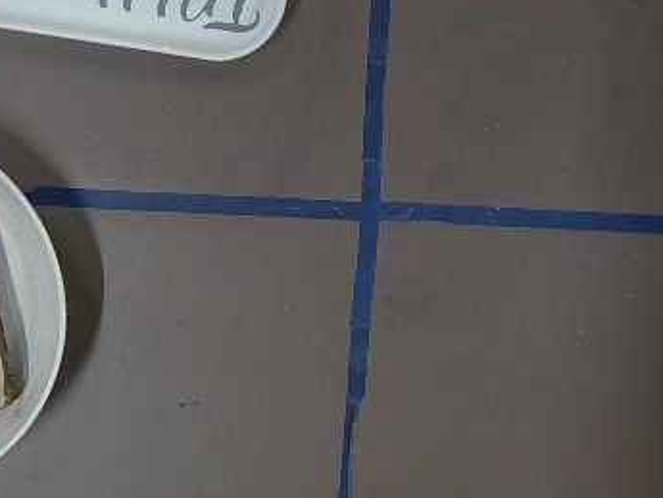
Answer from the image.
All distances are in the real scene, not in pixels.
**Measure pixel (644, 312) to pixel (414, 477), straight line. Answer in a sentence.**
The real-world distance between pixel (644, 312) and pixel (414, 477) is approximately 6.0 inches.

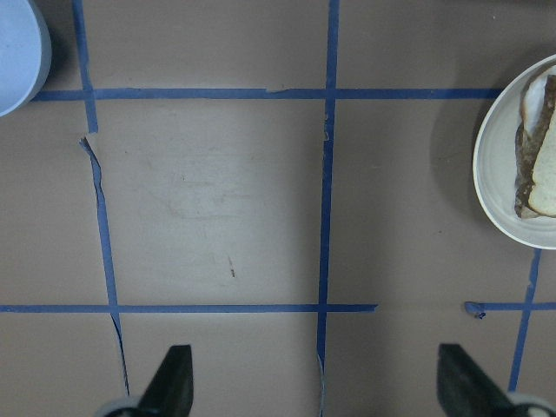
**Measure pixel (64, 281) to pixel (217, 294), straight line. Answer in a sentence.**
The real-world distance between pixel (64, 281) and pixel (217, 294) is approximately 6.8 inches.

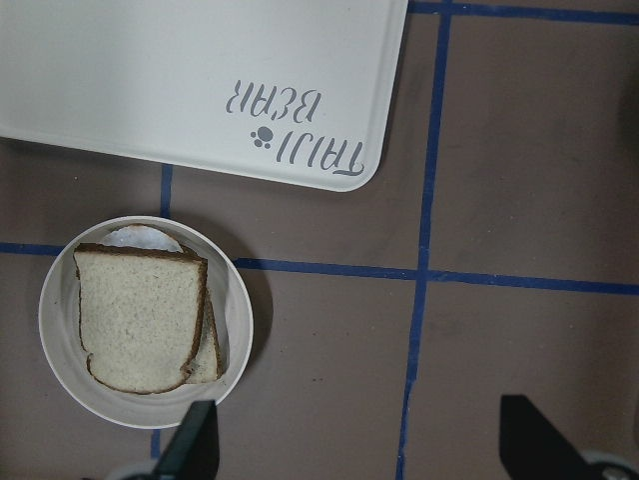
**Measure the plate located at (59, 350) to pixel (320, 20), straight line. Answer in a sentence.**
The real-world distance between the plate located at (59, 350) and pixel (320, 20) is approximately 15.3 inches.

